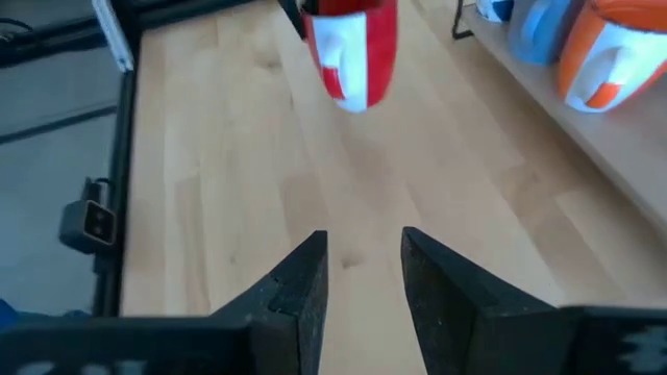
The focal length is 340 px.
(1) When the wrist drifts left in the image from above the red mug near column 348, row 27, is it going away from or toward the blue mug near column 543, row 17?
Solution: away from
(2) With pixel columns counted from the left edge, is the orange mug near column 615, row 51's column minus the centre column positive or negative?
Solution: positive
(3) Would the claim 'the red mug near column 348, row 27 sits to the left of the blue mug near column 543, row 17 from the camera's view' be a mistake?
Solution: no
